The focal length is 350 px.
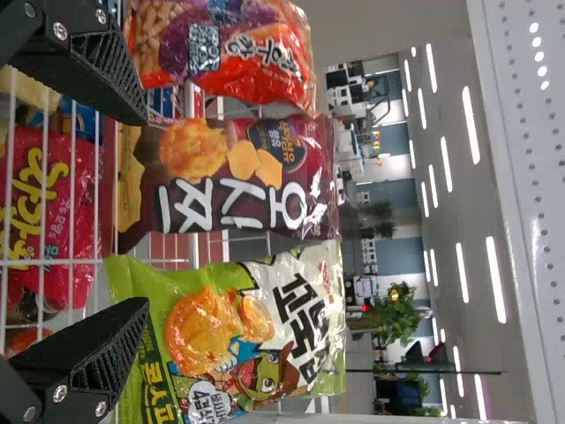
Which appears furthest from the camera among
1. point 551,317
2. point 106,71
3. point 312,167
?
point 312,167

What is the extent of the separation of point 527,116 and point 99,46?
1.175 ft

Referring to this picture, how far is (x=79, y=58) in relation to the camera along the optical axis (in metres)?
0.117

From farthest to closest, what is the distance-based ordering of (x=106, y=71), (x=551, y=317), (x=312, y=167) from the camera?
(x=312, y=167), (x=551, y=317), (x=106, y=71)

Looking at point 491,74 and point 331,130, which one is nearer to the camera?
point 491,74

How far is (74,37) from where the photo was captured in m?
0.116

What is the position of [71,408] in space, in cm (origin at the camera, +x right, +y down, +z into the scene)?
(-5.7, 5.3, 9.2)

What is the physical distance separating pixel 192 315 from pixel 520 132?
1.130 ft

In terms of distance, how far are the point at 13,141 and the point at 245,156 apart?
233 millimetres

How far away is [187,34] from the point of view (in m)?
0.344

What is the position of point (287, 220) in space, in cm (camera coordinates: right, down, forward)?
(0.1, 1.1, 36.4)

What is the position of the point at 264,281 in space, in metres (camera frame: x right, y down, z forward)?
(-0.022, 0.070, 0.343)

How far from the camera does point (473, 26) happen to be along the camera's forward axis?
13.89 inches

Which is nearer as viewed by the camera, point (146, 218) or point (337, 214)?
point (146, 218)

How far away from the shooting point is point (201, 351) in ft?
0.968

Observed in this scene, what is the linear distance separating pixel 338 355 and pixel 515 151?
0.904 feet

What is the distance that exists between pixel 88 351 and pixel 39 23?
0.324ft

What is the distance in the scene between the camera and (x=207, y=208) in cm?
32.9

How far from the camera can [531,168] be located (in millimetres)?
319

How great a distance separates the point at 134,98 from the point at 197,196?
0.570 feet

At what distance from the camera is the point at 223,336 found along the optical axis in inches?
11.92

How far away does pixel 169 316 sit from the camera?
0.291m
